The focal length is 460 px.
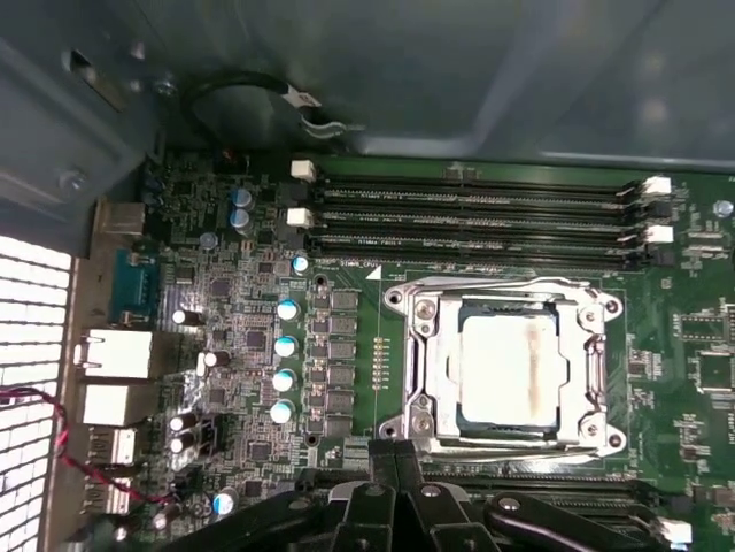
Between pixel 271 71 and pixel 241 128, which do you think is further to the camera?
pixel 241 128

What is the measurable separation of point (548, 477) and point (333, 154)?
165mm

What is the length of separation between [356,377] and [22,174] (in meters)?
0.132

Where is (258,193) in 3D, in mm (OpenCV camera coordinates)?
(-47, -38, 201)

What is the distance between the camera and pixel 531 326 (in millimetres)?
187

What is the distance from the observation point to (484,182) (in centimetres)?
20.1

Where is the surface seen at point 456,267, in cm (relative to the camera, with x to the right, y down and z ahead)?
(3.9, -0.6, 19.7)

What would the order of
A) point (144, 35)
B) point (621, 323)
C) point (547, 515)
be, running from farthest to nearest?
point (621, 323) > point (144, 35) > point (547, 515)

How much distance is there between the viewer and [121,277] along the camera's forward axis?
185 mm

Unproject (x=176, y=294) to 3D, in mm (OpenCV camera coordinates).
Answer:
(-81, 6, 195)

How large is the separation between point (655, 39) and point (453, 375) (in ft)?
0.423

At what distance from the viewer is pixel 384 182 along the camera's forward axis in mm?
200

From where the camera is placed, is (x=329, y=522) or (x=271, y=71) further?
(x=271, y=71)

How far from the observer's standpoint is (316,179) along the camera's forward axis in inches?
7.47

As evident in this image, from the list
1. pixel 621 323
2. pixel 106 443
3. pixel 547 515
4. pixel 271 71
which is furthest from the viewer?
pixel 621 323

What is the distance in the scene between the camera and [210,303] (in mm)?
195

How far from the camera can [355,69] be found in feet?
0.480

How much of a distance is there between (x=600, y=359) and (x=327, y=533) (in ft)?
0.453

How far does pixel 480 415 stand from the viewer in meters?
0.183

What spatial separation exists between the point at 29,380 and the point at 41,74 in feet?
0.298

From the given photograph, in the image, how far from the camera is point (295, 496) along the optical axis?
0.107 meters

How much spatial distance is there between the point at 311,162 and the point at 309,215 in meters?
0.032

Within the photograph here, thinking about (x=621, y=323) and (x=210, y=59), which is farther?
(x=621, y=323)
